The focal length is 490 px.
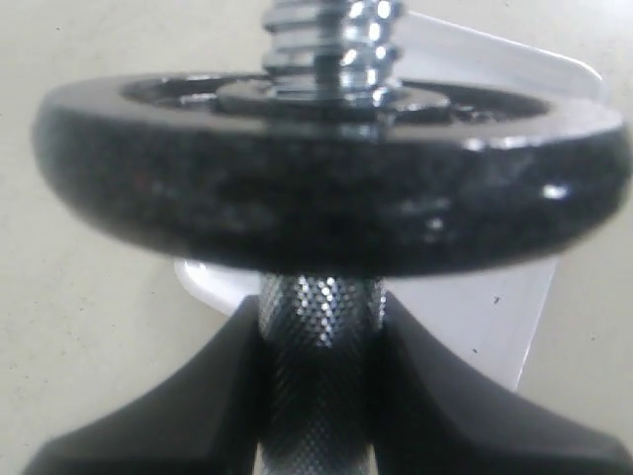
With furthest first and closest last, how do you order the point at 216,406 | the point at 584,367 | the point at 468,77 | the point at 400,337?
the point at 468,77, the point at 584,367, the point at 400,337, the point at 216,406

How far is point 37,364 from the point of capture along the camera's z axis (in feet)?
0.89

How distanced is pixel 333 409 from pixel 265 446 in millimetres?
17

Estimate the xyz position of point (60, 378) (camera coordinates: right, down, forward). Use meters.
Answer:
(-0.137, 0.088, 0.266)

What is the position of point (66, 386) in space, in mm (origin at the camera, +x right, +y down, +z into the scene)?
(-132, 91, 263)

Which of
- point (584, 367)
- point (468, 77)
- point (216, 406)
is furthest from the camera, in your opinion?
point (468, 77)

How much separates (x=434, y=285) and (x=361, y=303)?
0.19 metres

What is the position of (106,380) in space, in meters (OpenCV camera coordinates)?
(-0.111, 0.088, 0.263)

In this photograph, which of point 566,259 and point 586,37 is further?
point 586,37

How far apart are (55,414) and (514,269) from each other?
10.09 inches

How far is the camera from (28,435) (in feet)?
0.82

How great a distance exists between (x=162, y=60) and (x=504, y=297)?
28.9 centimetres

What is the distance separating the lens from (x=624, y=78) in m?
0.34

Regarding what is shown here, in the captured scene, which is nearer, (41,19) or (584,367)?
(584,367)

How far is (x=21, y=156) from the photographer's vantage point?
1.129 ft

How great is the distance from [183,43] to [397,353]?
1.149ft

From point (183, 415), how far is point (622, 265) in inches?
10.86

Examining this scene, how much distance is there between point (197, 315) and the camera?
0.28 m

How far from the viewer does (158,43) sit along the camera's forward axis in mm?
380

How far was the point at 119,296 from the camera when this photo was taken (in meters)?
0.29

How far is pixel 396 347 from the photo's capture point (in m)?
0.09

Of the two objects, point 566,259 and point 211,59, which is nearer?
point 566,259

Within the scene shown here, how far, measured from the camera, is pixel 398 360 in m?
0.09
